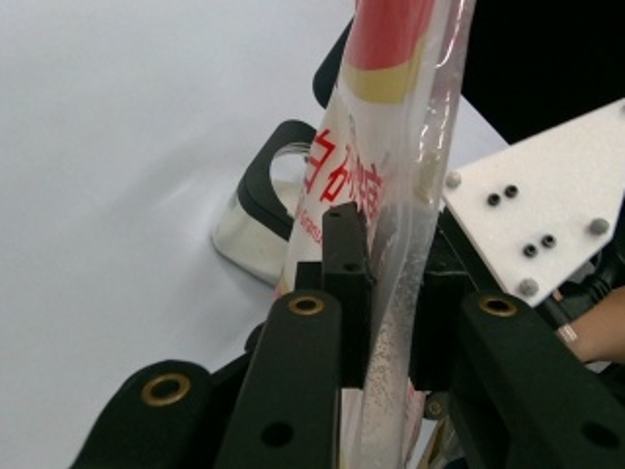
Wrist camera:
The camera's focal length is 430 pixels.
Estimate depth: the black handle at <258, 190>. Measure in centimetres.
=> 23.6 cm
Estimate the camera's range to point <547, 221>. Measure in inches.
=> 5.6 in
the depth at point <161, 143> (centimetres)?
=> 31.3 cm
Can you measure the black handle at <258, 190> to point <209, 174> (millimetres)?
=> 99 mm
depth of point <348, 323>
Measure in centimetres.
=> 8.2 cm
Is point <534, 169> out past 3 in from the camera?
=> yes
